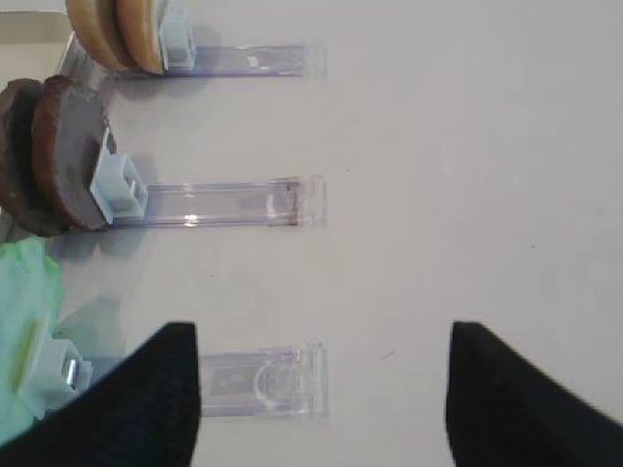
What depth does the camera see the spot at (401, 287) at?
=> Roughly 34.0 cm from the viewpoint.
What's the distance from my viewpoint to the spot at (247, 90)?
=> Approximately 44.1 cm.
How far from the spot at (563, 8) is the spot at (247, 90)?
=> Around 27.1 cm, point to point.
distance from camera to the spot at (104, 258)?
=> I'd say 35.2 cm.
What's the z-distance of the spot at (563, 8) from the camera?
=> It's 50.0 cm away.
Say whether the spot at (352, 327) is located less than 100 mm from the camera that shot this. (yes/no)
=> no
